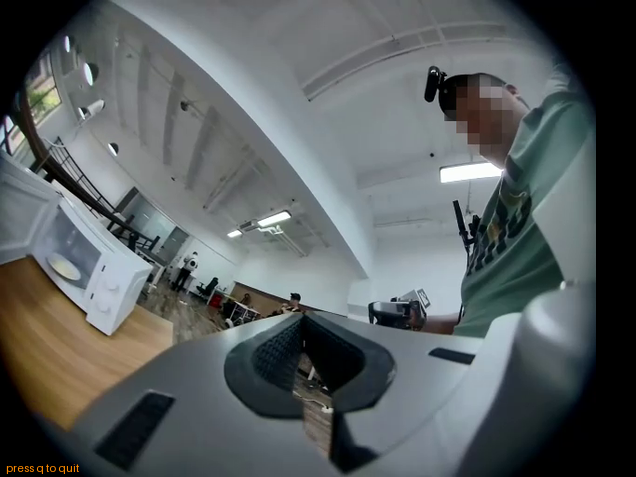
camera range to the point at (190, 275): 14.2 ft
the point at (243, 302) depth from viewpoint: 15.5 ft
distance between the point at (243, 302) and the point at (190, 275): 7.2 ft
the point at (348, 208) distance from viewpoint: 6.2 ft
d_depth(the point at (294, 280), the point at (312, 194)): 8.5 ft
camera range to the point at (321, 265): 12.0 ft
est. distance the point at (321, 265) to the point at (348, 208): 6.8 ft
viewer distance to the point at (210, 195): 14.3 ft
